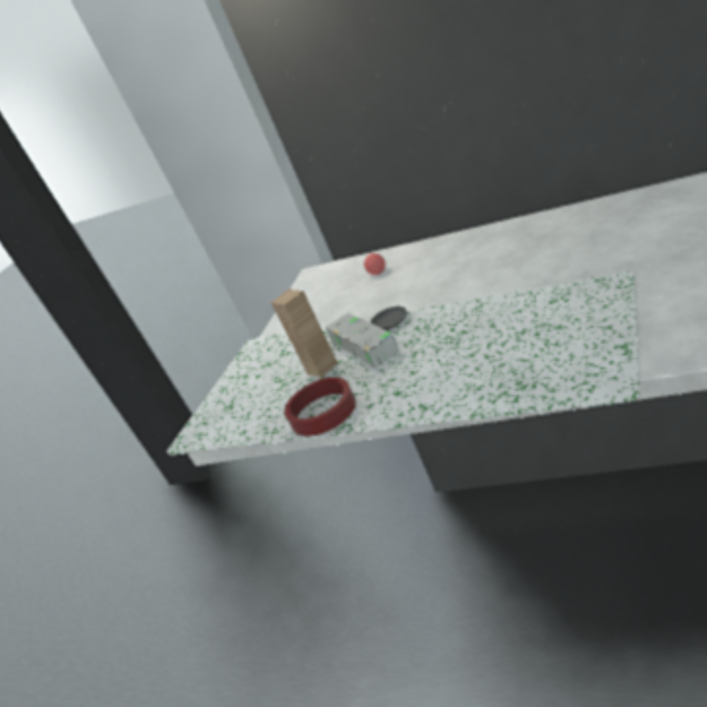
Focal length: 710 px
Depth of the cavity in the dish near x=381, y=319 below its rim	8 mm
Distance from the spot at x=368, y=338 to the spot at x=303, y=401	127 mm
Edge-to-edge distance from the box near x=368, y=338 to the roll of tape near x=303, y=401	55 mm
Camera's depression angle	28 deg
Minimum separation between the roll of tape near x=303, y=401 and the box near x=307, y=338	42 mm
